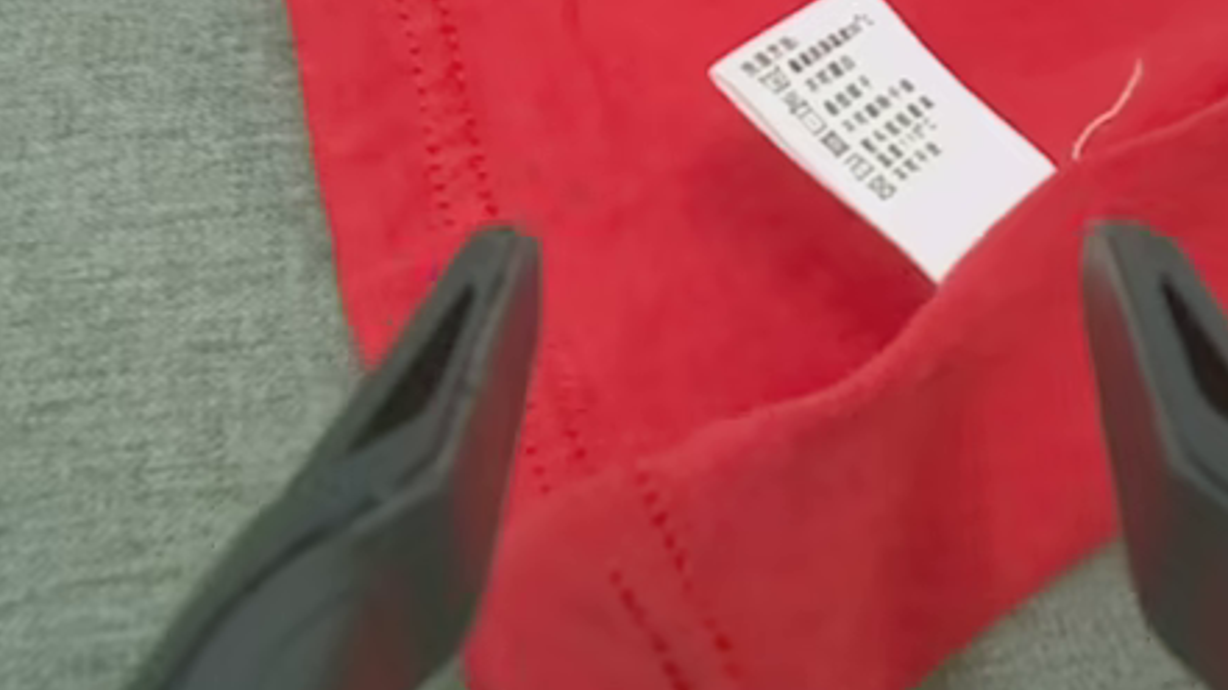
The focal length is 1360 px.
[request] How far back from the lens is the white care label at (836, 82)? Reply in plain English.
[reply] The estimated depth of the white care label at (836, 82) from the camera is 14.5 cm.
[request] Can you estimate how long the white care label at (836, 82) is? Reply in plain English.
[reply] At its longest, the white care label at (836, 82) measures roughly 3.1 cm.
